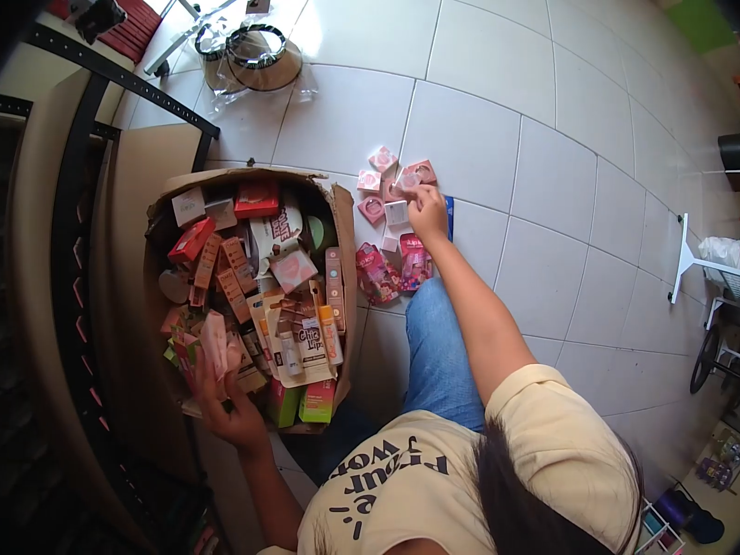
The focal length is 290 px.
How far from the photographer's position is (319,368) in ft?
1.154

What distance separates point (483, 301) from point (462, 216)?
33.0 cm

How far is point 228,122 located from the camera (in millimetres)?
600

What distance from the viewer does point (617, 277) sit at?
2.191 feet

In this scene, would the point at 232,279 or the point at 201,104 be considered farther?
the point at 201,104

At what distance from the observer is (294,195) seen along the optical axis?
15.14 inches

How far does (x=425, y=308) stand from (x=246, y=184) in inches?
15.65

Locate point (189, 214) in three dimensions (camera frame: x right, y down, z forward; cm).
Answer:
(-24.7, -8.7, 32.5)

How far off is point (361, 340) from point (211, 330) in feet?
1.446

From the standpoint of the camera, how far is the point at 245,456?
0.301 meters

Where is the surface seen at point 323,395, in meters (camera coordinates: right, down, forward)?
(-0.064, 0.159, 0.359)

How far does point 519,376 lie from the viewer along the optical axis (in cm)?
24.2

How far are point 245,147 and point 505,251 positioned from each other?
0.705 m

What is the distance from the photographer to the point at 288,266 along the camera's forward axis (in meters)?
0.334

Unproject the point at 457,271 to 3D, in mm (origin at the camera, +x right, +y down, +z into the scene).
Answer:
(139, -10, 441)

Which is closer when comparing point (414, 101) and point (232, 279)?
point (232, 279)

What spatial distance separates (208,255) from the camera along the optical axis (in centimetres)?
33.7

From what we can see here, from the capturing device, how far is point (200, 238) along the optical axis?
30.8 centimetres

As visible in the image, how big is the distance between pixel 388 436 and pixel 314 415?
10.4 centimetres

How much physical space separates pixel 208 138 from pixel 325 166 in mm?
325
